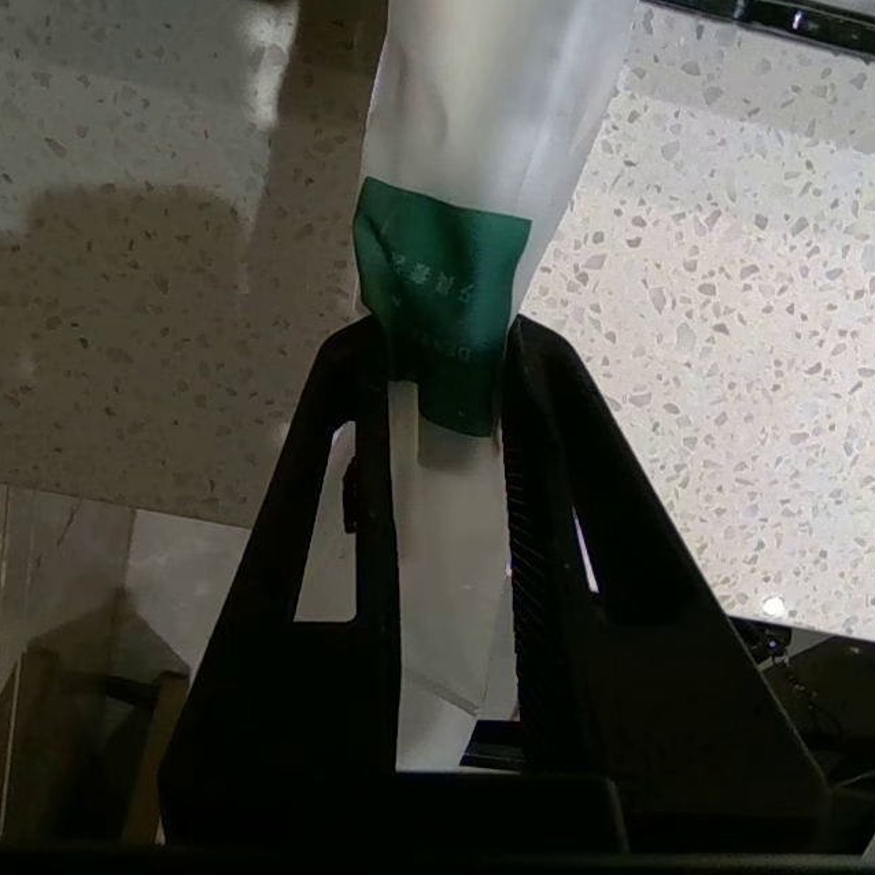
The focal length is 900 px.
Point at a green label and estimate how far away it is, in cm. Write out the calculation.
Location: (439, 253)
Edge pixels: (362, 295), (507, 322)
Span in pixels = sqrt((507 - 362)**2 + (322 - 295)**2) = 147 px
Real span ~ 2.1 cm
Depth = focal length * real span / span in pixels = 900 * 2.1 / 147 = 12.9 cm
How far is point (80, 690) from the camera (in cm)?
133.3
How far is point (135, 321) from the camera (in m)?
0.23
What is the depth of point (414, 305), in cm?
12.2
